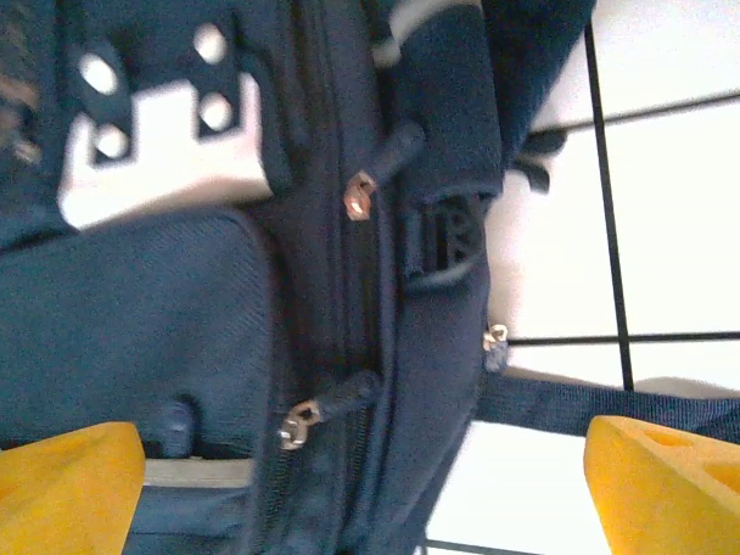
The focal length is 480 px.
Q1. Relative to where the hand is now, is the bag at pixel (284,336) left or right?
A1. Left

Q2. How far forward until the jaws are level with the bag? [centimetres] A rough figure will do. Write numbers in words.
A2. Eight centimetres

